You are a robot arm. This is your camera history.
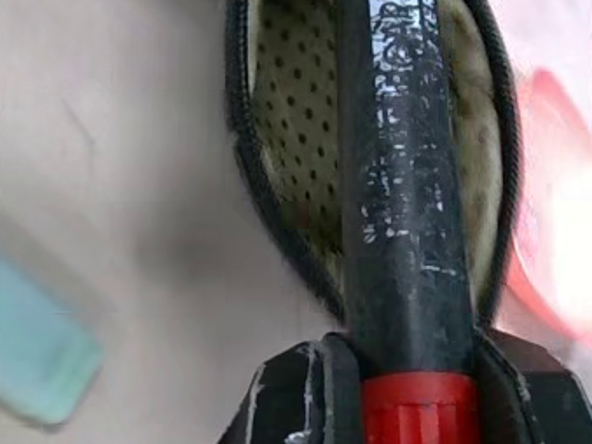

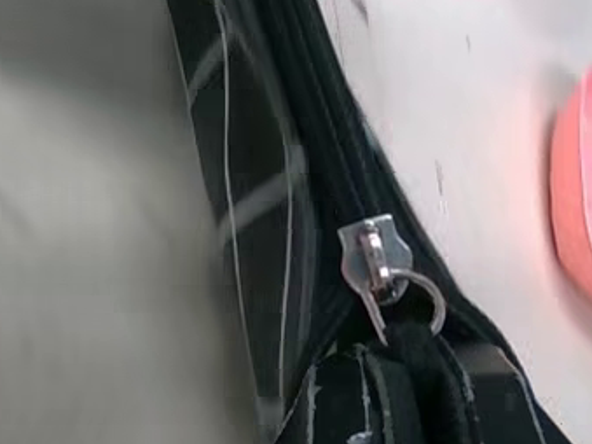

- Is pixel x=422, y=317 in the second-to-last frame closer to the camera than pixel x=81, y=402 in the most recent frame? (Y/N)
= Y.
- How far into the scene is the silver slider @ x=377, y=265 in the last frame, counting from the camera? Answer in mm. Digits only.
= 91
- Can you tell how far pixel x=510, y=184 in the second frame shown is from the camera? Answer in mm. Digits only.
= 330
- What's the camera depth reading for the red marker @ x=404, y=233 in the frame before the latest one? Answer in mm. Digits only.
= 96
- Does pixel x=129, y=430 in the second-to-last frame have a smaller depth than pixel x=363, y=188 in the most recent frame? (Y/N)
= N.
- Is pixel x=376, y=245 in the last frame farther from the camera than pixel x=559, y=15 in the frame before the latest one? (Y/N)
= N.
